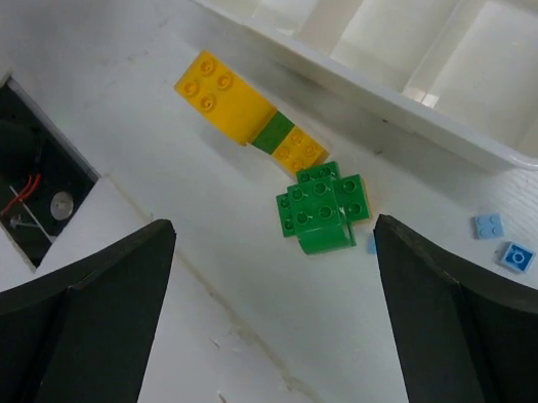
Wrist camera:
To push the yellow legos seen at [216, 94] closer to the green legos seen at [319, 207], which way in the camera image should the gripper shove it, left or right? Answer: right
If I put my fingers on the left side of the green legos seen at [319, 207], from the camera's view, are they between the green legos seen at [319, 207] and the yellow legos seen at [216, 94]? Answer: yes
